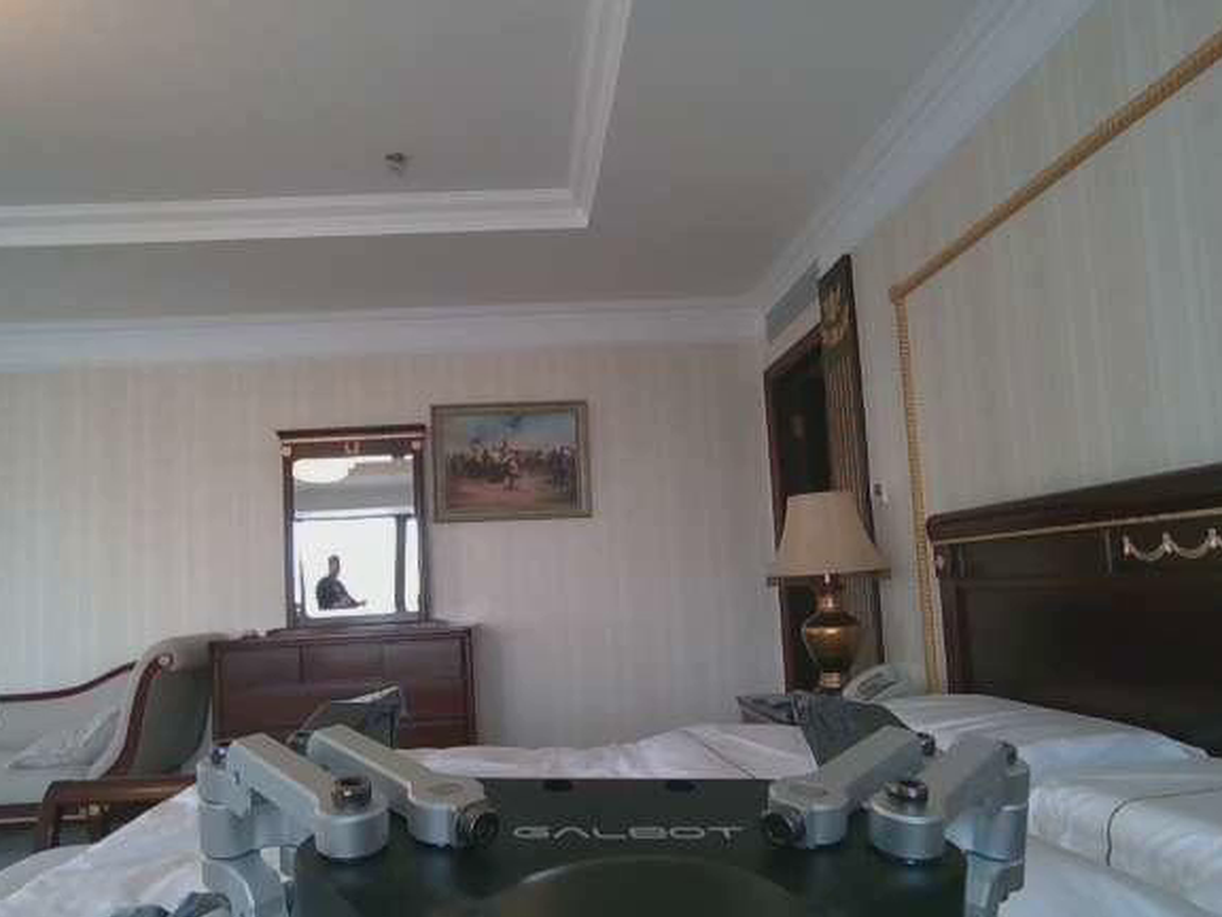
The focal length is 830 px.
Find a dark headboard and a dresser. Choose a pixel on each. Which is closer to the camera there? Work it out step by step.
Dark headboard: at (1061, 616), depth ≈ 198.0 cm
Dresser: at (274, 678), depth ≈ 363.2 cm
Compare the depths: 198.0 < 363.2
Answer: dark headboard
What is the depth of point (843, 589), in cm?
300.7
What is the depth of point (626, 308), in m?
4.349
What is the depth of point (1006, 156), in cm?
219.3
